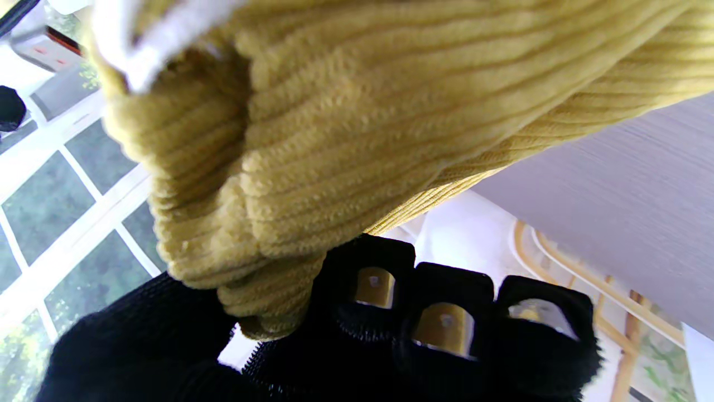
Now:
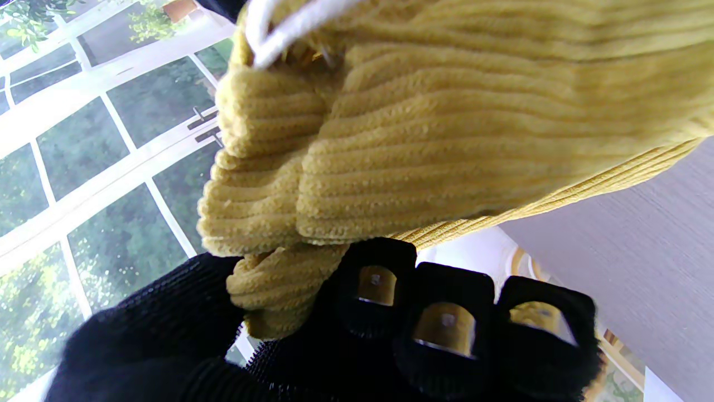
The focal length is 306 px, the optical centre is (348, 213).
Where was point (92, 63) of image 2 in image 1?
[48, 118]
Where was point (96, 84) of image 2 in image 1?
[54, 138]
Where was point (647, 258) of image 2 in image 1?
[659, 203]
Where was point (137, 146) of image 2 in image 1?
[102, 193]
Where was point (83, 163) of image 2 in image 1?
[51, 221]
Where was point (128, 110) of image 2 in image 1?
[88, 158]
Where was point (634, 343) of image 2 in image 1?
[663, 299]
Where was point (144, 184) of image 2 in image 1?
[114, 231]
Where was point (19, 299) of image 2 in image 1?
[4, 377]
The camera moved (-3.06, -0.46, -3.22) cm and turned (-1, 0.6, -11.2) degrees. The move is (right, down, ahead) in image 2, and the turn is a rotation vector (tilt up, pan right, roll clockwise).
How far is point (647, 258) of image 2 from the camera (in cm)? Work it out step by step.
Same point in image 1: (659, 203)
Lens distortion: small
Corrected for the turn = (659, 203) rotated by (1, -0.6, 11.2) degrees = (649, 257)
Parallax in x = 649 - 647 = 2 px, too small to triangulate
Depth by eye ~ 28.7 cm
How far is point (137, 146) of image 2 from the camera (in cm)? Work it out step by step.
Same point in image 1: (102, 193)
Lens distortion: small
Corrected for the turn = (102, 193) rotated by (1, -0.6, 11.2) degrees = (105, 139)
Parallax in x = 105 - 137 = -32 px
Pixels from centre = 105 - 348 = -243 px
Depth = (focal length * move right - pixels from centre * move ahead) / parallax = (306 * (-3.06) - (-243) * (-3.22)) / (-32) = (-936.36 - 782.46) / (-32) = -1718.82 / (-32) = 53.7 cm
